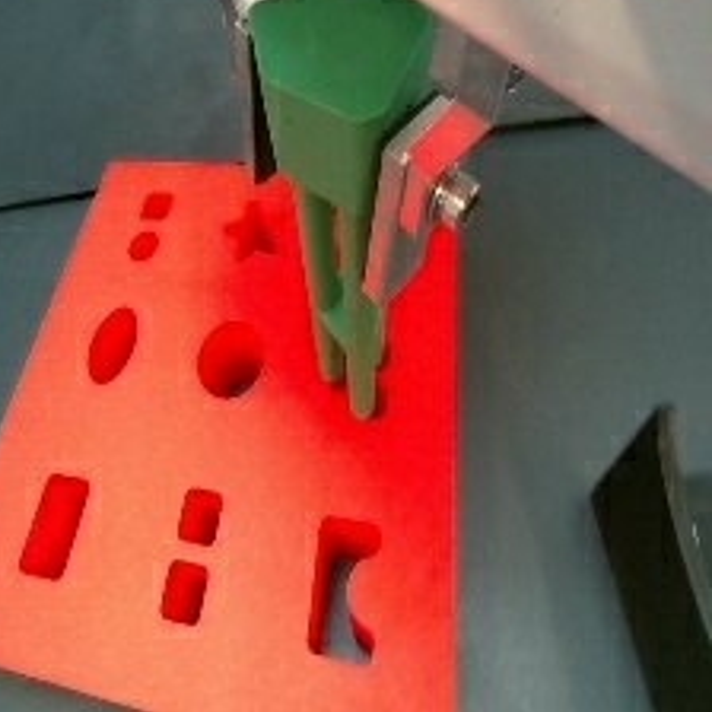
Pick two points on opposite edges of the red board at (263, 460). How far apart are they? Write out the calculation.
Real span ≈ 22.8 cm
Opposite edges: (18, 388), (454, 516)
Span in the image = √((454 − 18)² + (516 − 388)²) = 454 px
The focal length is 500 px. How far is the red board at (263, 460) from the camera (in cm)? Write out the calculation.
Depth = focal length × real span / span in the image = 500 × 22.8 / 454 = 25.1 cm
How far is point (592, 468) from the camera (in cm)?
26.1
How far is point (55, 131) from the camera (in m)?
0.39
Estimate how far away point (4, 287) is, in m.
0.37
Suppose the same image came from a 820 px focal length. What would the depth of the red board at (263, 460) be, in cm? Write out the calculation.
Depth = focal length × real span / span in the image = 820 × 22.8 / 454 = 41.2 cm
